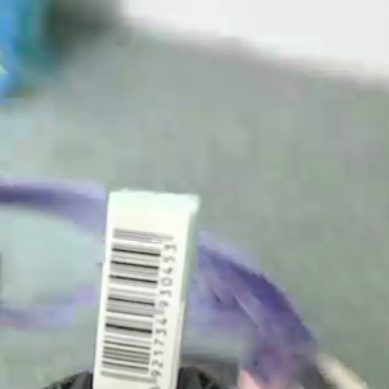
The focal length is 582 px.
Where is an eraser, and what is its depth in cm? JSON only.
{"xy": [146, 314], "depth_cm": 11.8}
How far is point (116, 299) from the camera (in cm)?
11.8
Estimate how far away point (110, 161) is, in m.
0.498
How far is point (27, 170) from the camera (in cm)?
51.4
